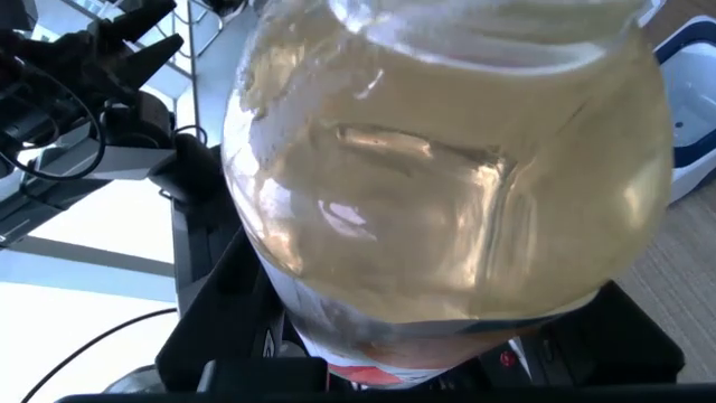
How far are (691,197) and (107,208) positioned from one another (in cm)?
209.6

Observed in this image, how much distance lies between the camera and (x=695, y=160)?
26.3 cm

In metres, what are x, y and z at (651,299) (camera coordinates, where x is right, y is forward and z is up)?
(0.239, 0.296, -0.080)

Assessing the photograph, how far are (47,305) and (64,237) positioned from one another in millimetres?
272

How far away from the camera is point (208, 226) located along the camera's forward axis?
0.517 m

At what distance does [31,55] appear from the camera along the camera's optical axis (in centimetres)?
34.5

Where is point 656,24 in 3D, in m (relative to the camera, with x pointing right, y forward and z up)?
(0.268, 0.327, 0.159)

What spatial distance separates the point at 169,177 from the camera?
1.592ft

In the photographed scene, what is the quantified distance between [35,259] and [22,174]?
4.395 ft

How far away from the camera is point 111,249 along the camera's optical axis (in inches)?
65.71

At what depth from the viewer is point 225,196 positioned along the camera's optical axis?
0.529m

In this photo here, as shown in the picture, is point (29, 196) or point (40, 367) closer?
point (29, 196)

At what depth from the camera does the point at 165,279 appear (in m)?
1.813

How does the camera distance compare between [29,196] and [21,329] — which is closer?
[29,196]

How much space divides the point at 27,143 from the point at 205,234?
0.216 metres

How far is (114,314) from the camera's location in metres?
1.661

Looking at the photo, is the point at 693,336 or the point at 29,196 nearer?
the point at 693,336

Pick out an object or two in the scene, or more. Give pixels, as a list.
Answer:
- yellow bottle [448, 191]
